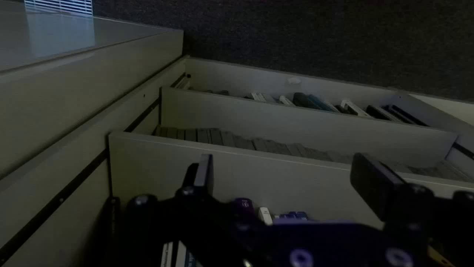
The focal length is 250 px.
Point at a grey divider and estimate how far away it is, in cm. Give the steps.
Position in the image: (412, 145)
Opposite edges: (161, 105), (448, 150)
Apparent span = √((448 − 161)² + (150 − 105)²) = 291 px
True span ≈ 96.4 cm
Distance from the camera = focal length × true span / apparent span = 250 × 96.4 / 291 = 82.8 cm
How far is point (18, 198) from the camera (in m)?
0.341
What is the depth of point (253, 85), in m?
1.161
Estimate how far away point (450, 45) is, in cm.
114.4
